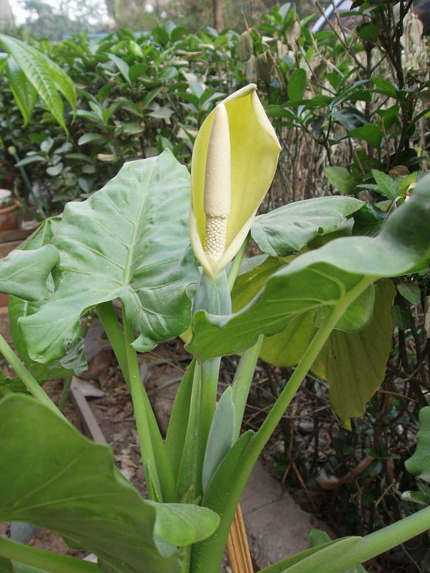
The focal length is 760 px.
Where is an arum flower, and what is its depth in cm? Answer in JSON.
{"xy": [229, 176], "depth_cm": 59.1}
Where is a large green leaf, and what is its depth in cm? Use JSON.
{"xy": [122, 258], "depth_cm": 73.0}
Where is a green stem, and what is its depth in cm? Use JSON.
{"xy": [150, 416], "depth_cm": 68.5}
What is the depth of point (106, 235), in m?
0.736
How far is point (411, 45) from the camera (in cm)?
91.8
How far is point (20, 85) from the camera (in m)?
0.819
